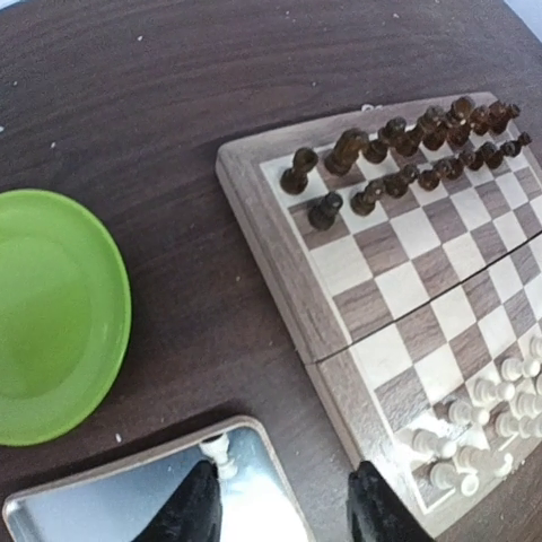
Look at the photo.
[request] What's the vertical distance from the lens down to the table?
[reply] 224 millimetres
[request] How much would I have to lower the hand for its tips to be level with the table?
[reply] 124 millimetres
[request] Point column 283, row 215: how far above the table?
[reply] 26 millimetres
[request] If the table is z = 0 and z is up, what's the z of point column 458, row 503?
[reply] 25 millimetres
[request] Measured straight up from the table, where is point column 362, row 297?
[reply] 26 millimetres
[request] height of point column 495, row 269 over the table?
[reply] 26 millimetres
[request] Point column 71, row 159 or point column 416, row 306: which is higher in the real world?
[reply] Point column 416, row 306
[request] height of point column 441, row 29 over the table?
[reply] 0 millimetres
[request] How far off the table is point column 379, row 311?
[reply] 26 millimetres
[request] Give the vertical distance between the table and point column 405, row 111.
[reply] 25 millimetres
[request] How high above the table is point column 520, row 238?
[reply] 26 millimetres
